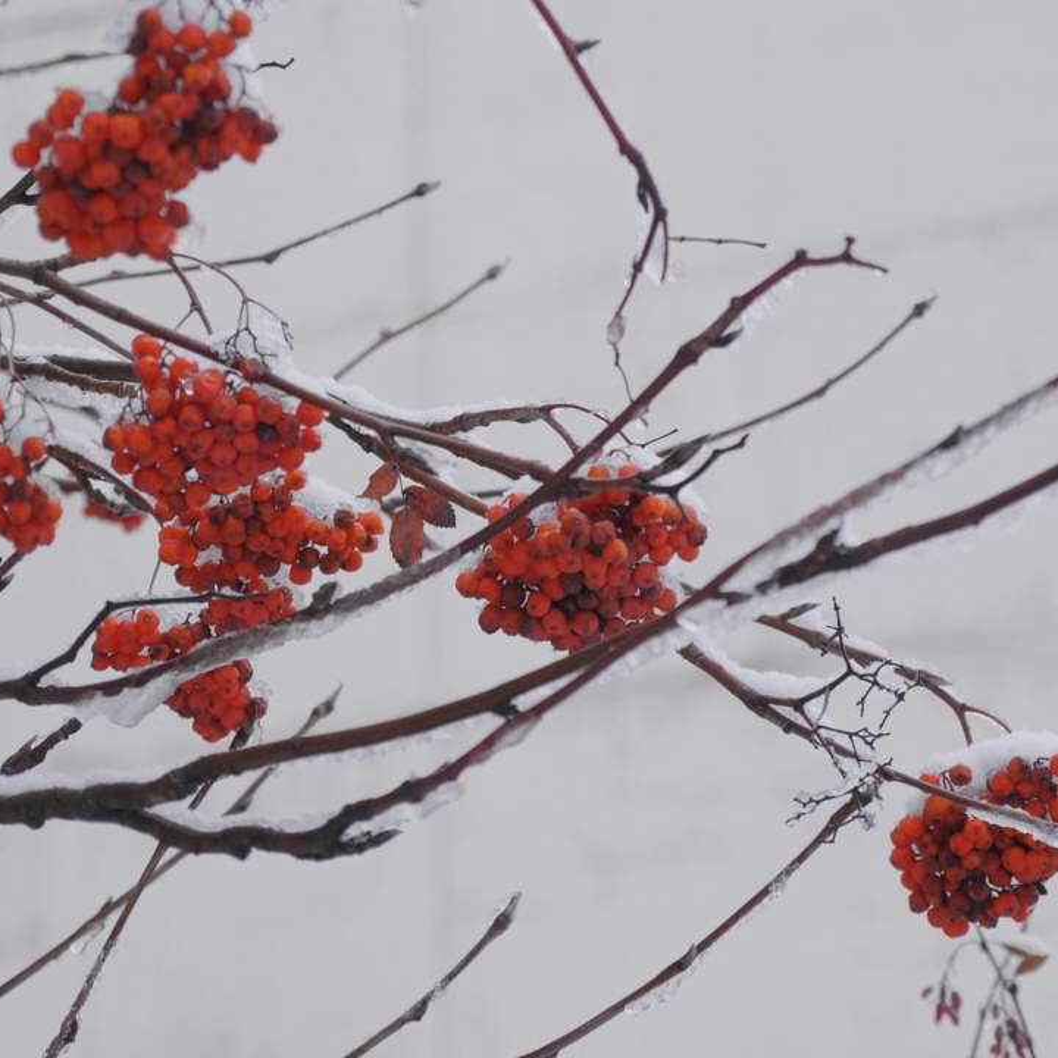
Q: Let me know the depth of the brown branch seen at [817, 390].
A: around 694 mm
Q: How big is the snow-capped berry cluster seen at [222, 520] along its longest side?
A: around 141 mm
Q: The red berry cluster seen at [584, 565] length?
A: around 92 mm
Q: Give your best guess for how wide the thin twig seen at [716, 935] is.
A: around 4 mm
